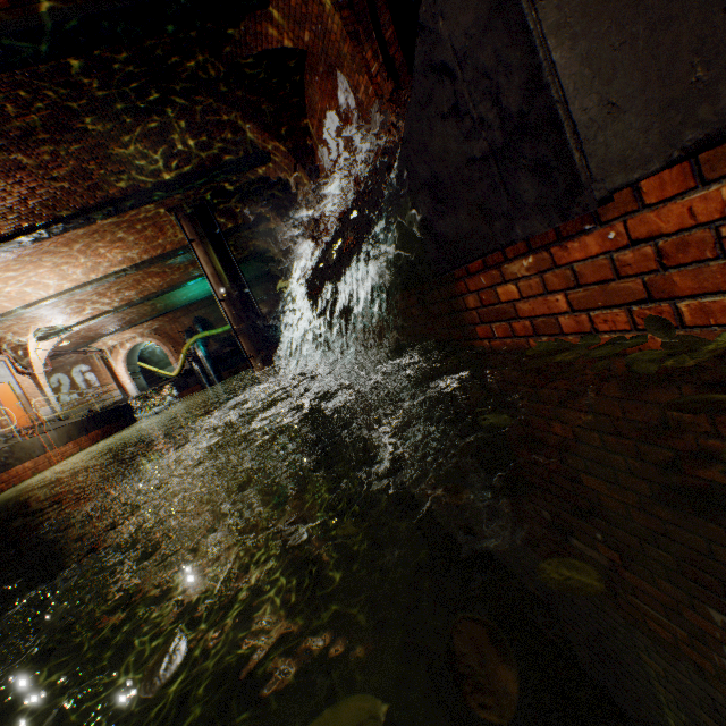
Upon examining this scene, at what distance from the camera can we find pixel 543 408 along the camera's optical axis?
200 centimetres

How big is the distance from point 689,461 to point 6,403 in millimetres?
21442

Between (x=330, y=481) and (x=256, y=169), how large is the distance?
977cm

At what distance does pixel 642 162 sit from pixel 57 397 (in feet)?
112

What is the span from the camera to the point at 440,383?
3.71 metres

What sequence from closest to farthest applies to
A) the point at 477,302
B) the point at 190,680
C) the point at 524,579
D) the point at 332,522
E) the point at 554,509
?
1. the point at 477,302
2. the point at 554,509
3. the point at 524,579
4. the point at 190,680
5. the point at 332,522

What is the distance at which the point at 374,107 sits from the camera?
5.96m

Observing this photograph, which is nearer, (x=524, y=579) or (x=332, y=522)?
(x=524, y=579)

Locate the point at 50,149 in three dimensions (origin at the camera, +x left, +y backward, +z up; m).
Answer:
(6.26, -7.27, 4.28)

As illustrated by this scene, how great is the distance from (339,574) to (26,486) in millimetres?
11085

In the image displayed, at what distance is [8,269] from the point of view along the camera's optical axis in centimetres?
1092

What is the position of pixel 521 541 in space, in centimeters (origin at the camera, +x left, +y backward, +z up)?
(-159, -364, -179)

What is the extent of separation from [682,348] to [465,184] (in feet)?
3.45

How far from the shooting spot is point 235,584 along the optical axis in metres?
8.66

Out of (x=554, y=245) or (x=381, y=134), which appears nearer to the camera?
(x=554, y=245)

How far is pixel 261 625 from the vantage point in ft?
22.7

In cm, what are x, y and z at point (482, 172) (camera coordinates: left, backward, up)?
(-49, -150, 79)

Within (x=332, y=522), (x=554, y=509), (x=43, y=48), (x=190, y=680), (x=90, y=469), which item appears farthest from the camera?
(x=90, y=469)

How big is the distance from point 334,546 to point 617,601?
6533mm

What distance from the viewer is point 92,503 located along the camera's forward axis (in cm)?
1398

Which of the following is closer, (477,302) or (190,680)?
(477,302)

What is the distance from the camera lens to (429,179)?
185 cm

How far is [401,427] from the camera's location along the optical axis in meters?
5.30
